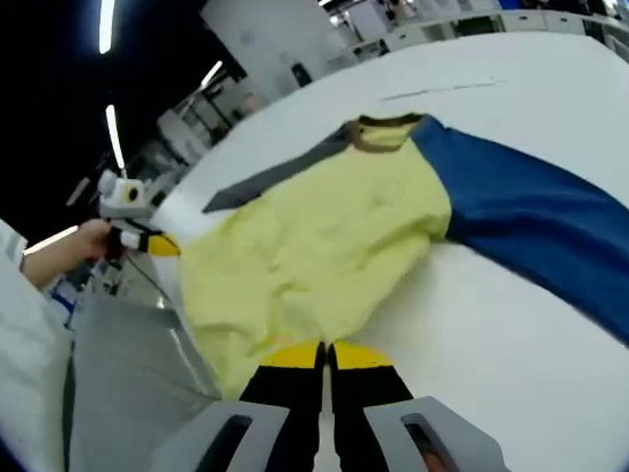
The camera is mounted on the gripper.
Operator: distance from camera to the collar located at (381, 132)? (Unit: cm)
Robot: 34.9
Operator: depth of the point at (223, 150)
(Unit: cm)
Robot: 126.9
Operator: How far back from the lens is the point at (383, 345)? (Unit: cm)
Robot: 16.0
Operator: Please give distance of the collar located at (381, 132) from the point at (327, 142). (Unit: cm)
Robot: 10.6
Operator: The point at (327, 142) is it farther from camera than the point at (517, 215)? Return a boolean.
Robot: True
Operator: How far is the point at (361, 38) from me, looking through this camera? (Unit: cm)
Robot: 188.7
